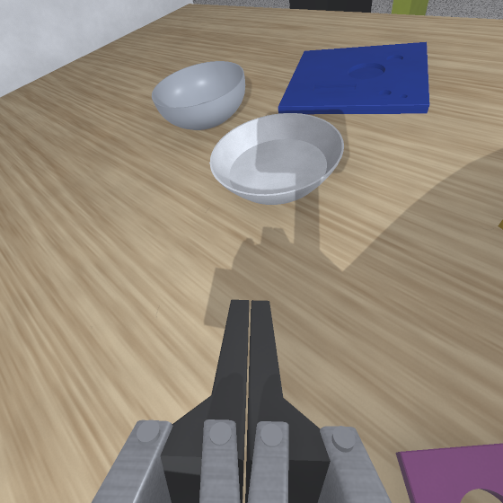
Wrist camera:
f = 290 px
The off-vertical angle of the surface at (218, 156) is 28°.
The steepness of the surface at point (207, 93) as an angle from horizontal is 42°.
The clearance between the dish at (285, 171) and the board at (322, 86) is 4.4 centimetres.
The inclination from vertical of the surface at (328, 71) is 90°.
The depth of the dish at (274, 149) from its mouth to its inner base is 1.8 centimetres.
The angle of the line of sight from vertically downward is 38°.
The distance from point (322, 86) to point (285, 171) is 14.3 centimetres.
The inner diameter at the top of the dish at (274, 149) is 10.6 centimetres.
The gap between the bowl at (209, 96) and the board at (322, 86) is 3.7 centimetres.
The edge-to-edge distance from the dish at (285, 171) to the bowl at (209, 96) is 3.1 centimetres.
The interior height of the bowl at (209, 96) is 3.4 centimetres.
